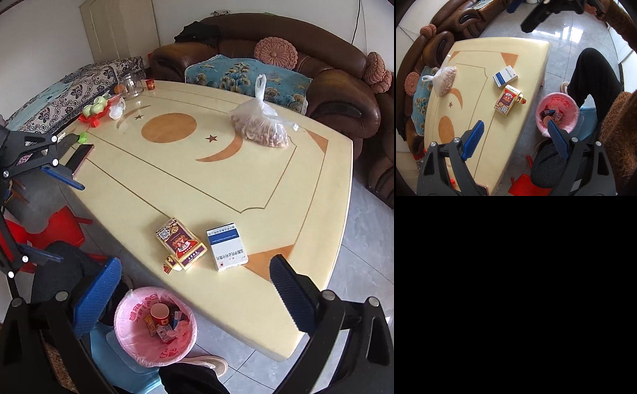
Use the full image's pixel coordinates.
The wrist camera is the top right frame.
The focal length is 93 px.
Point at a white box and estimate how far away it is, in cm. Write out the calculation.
Location: (505, 77)
Opposite edges: (495, 83), (514, 71)
Apparent size = sqrt((514 - 495)**2 + (83 - 71)**2) = 22 px
True size ~ 8.6 cm
Distance from the camera = focal length * true size / apparent size = 93 * 8.6 / 22 = 36.4 cm
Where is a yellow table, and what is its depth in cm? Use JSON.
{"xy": [480, 93], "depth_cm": 38.7}
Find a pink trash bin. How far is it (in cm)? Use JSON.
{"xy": [569, 120], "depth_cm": 51.5}
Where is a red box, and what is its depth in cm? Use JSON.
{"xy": [505, 100], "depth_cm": 32.7}
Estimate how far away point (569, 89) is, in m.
0.591
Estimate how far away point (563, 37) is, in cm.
85.1
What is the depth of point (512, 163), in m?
0.708
